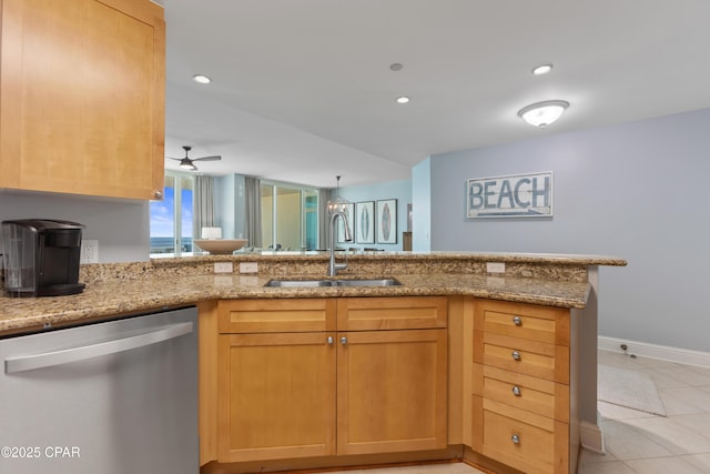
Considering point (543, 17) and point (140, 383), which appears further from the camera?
point (543, 17)

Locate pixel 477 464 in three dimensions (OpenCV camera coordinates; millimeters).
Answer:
(601, 1115, 1605)

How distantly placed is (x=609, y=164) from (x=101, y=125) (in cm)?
429

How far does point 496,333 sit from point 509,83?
6.58ft

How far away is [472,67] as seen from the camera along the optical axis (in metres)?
2.29

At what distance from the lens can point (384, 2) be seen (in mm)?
1680

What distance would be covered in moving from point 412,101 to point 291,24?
134 centimetres

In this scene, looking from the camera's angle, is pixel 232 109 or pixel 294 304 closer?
pixel 294 304

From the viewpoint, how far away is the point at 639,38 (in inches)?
76.2

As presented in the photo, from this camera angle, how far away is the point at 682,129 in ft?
10.2

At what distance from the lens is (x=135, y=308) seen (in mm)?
1175

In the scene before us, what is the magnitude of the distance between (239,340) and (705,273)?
4.06 meters

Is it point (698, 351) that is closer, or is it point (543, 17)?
point (543, 17)

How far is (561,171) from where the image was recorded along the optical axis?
3709 mm

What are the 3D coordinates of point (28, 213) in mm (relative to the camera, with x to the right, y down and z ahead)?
(-1434, -102, 1438)

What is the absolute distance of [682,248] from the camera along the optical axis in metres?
3.12

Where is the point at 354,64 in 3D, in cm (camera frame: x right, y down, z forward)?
(0, -120, 228)

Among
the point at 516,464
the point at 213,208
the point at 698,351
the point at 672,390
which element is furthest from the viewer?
the point at 213,208

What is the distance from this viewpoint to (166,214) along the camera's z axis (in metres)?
6.71

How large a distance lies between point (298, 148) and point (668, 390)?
483cm

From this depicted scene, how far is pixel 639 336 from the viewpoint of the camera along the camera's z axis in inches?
130

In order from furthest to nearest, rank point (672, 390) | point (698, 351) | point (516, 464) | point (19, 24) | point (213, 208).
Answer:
point (213, 208)
point (698, 351)
point (672, 390)
point (516, 464)
point (19, 24)

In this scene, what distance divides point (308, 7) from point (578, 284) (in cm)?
203
